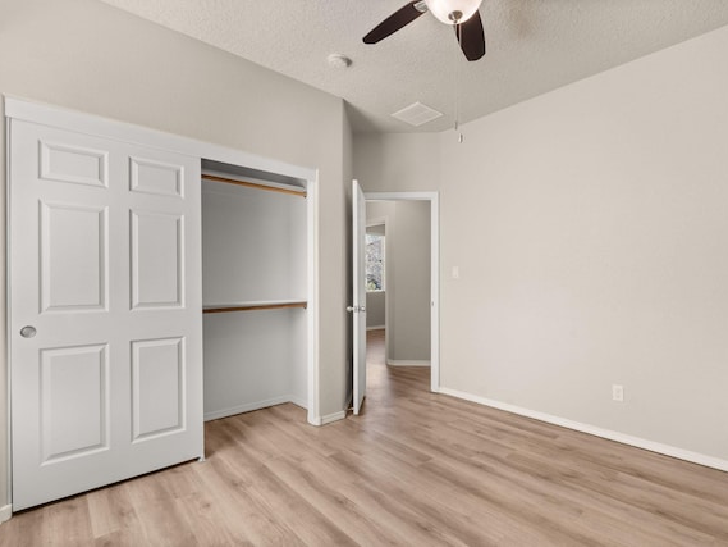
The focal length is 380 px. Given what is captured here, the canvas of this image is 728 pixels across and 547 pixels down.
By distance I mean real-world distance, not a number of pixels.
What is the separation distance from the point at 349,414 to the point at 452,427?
0.89 m

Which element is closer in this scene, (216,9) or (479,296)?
(216,9)

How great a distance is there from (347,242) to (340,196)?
0.46 meters

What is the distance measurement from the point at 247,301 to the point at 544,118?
119 inches

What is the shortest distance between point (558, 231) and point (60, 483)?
3.69 m

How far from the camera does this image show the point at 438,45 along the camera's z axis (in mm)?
2528

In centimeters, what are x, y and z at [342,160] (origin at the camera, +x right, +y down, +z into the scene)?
(-19, -97, 331)

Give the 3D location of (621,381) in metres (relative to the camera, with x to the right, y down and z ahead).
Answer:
(1.91, 0.80, 2.79)

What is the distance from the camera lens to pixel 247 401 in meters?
3.47

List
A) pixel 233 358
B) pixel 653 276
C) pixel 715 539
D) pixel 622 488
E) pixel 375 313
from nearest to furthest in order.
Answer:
pixel 715 539 < pixel 622 488 < pixel 653 276 < pixel 233 358 < pixel 375 313

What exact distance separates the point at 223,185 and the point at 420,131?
2070mm

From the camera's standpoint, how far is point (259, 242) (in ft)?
11.6

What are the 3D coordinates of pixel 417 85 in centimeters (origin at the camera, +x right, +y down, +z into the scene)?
(43, -151, 306)

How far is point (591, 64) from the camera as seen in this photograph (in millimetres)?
2754

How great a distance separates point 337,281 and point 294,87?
1563 millimetres

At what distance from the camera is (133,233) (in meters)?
2.28

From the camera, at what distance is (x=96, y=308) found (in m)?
2.16

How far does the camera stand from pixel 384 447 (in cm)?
270

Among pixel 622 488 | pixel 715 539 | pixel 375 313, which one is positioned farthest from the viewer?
pixel 375 313

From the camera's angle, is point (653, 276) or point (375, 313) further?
point (375, 313)

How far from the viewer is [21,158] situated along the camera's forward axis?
1.94 metres

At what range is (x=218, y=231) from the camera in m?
3.31

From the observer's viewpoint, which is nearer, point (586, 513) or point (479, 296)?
point (586, 513)
